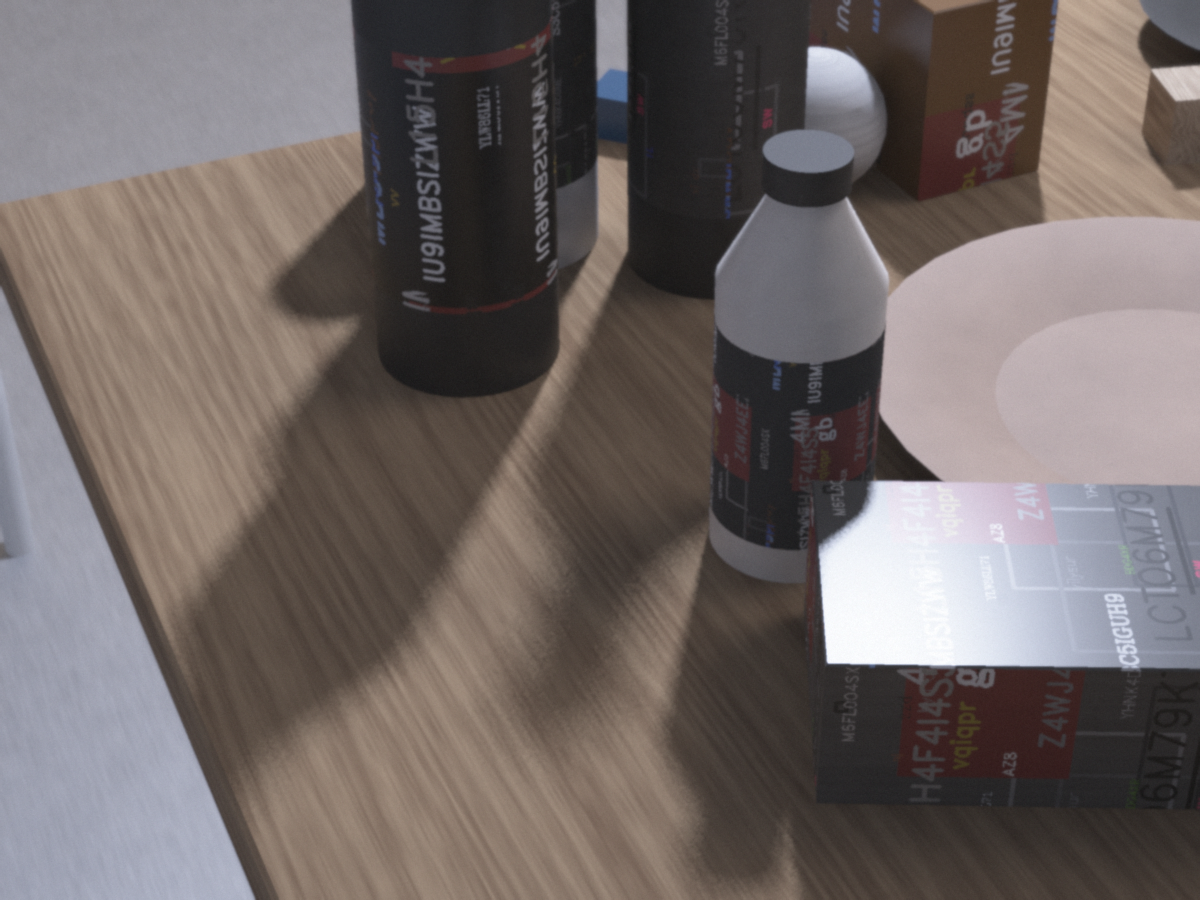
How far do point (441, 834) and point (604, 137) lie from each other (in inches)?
18.53

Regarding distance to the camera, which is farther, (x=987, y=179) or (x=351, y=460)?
(x=987, y=179)

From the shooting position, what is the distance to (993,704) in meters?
0.681

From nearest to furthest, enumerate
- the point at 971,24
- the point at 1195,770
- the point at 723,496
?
the point at 1195,770, the point at 723,496, the point at 971,24

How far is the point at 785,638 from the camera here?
775 mm

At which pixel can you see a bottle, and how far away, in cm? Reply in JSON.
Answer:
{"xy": [793, 356], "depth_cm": 74.3}

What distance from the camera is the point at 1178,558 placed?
28.12 inches

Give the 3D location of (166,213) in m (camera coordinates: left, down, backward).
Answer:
(0.200, -0.109, -1.024)

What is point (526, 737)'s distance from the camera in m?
0.735

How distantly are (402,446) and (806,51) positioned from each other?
23.6cm

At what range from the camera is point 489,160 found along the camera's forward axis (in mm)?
839

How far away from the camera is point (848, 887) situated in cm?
67.9

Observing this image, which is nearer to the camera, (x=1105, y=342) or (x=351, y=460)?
(x=351, y=460)

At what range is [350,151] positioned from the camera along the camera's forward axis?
1.072 metres

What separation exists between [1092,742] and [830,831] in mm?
86

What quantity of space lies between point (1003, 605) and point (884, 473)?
16.4 cm

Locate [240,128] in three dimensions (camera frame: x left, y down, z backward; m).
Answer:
(0.462, -0.413, -2.851)

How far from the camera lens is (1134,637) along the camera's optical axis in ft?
2.240
